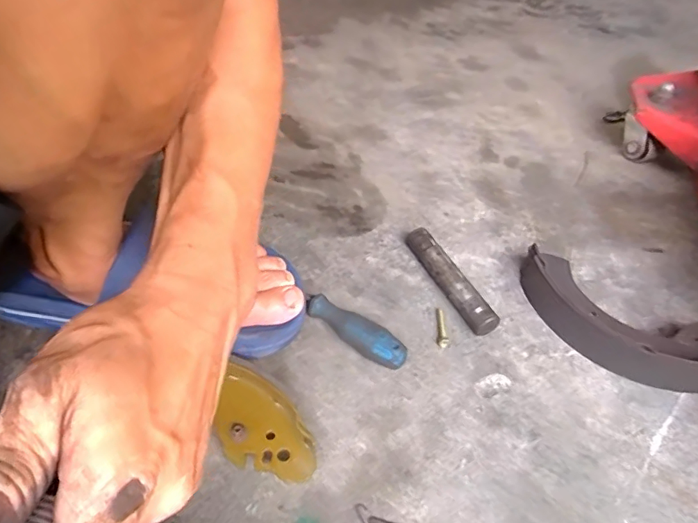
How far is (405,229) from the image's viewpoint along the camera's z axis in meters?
0.53

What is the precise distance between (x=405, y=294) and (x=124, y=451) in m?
0.34

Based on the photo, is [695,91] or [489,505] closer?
[489,505]

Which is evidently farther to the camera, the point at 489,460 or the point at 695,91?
the point at 695,91

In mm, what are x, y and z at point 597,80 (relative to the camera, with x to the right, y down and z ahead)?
(408, -298, 799)

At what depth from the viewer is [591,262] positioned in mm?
511

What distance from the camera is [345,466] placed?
0.36 meters

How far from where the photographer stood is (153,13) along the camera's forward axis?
0.16 metres

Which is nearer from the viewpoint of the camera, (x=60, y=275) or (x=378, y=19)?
(x=60, y=275)

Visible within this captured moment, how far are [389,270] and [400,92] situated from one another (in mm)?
357

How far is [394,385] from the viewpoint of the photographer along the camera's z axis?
15.82 inches

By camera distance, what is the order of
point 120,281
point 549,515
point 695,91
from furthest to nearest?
point 695,91
point 120,281
point 549,515

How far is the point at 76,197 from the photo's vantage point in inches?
10.99

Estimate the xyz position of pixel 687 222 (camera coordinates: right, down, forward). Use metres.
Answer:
(0.390, -0.045, 0.562)

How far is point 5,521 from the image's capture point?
13.9 cm

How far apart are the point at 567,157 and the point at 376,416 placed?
454 millimetres

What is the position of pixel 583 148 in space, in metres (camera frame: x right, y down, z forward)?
(0.316, -0.152, 0.657)

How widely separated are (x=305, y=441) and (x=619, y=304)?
0.34m

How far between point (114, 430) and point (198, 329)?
0.06 meters

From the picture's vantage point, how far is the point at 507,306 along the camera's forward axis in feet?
1.52

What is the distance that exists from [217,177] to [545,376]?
32.4 centimetres

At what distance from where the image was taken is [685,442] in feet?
1.25

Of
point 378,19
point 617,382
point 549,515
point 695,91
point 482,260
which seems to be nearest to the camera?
point 549,515
